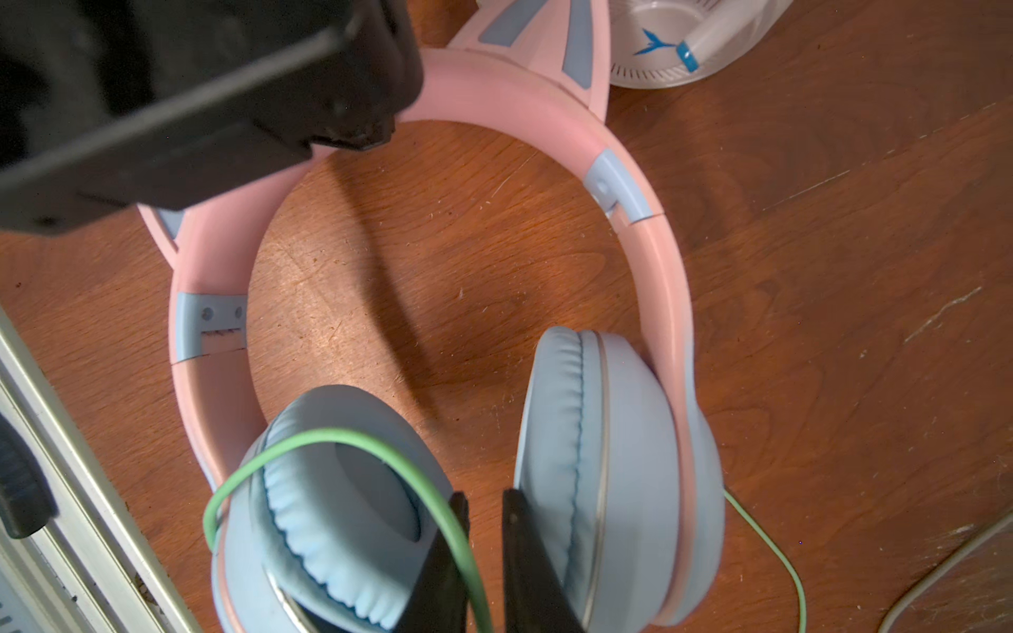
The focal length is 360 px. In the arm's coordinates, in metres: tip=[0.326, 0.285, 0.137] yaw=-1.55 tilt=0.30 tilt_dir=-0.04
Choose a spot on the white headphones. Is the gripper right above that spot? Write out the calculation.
White headphones: at (644, 454)
Spot straight below the gripper: (478, 359)
Error right in the picture: about 0.044 m
Error up in the picture: about 0.013 m (measured in the arm's xy plane; from this camera angle, the point appears below the landing spot)
Picture right, in the arm's axes = (cos(yaw), sin(yaw)) = (cos(-1.55), sin(-1.55)) = (0.021, -1.000)
Picture up, in the arm's axes = (-sin(yaw), cos(yaw)) = (1.000, 0.021)
Move = error right * picture right + error up * picture up = 0.044 * (0.021, -1.000) + 0.013 * (1.000, 0.021) = (0.014, -0.044) m
New position = tip + move = (0.326, 0.285) + (0.014, -0.044) = (0.340, 0.241) m
Distance to move = sqrt(0.014^2 + (-0.044)^2) = 0.046 m
Lined up (within 0.02 m)? 0.046 >= 0.02, so no
